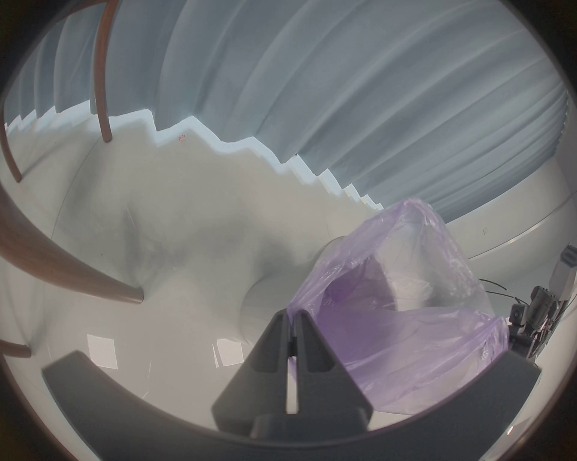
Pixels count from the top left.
Checking: how far is the surface at [175, 256] from my camera right now? No need to be exact. -> 280 mm
Please compute the straight-line distance between the surface at [355, 208] and the surface at [370, 103]. No need to be exact. -> 536 mm
Could you check if the surface at [309, 115] is closer to the camera than 260 mm? -> nope
How far off is the surface at [355, 208] from whoever took this picture? No need to be exact. -> 819 mm
How much distance separates the camera from the surface at [270, 272]? No need to be exact. -> 399 mm
Say the depth of the surface at [266, 239]. No need to be exact. -> 428 mm
Tell me the distance between the camera and the surface at [256, 182]. No need to be exact. -> 479 mm
Camera-to-surface at [370, 103] range? No need to be exact. -> 383 mm
